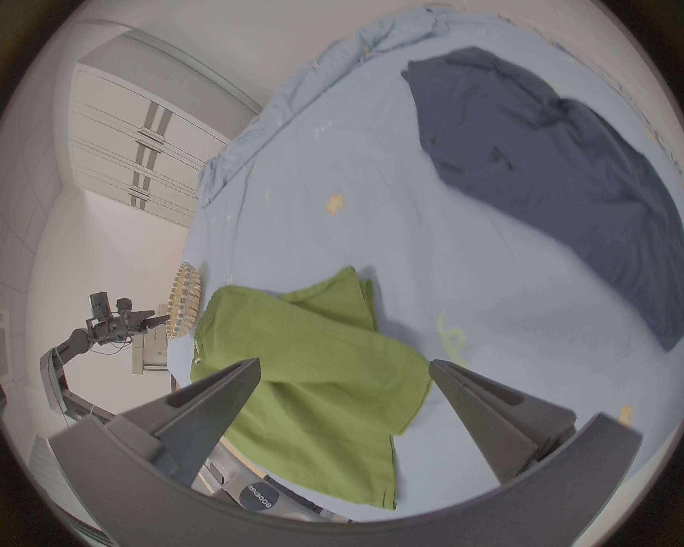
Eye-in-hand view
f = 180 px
Work out whether the surface at (x=407, y=210) or the surface at (x=189, y=206) is the more distant one.
The surface at (x=189, y=206).
Please report the distance between the lens and the surface at (x=239, y=330). [centimetres]
27 cm.
Is the surface at (x=492, y=320) less than 7 cm away from where the picture was taken? Return a boolean.
False
If I'm looking through this camera, how far away is the surface at (x=218, y=186)? [centimetres]
73 cm.
In three-dimensional space, how far apart are the surface at (x=239, y=330) and the surface at (x=492, y=320)? [centimetres]
33 cm.
Find the distance between the surface at (x=189, y=206) and the surface at (x=267, y=389). [centimetres]
217 cm.
Need depth of the surface at (x=299, y=331) from the camera. [centimetres]
21 cm.
Q: distance between the surface at (x=407, y=210) and the surface at (x=299, y=331)? [centimetres]
19 cm.
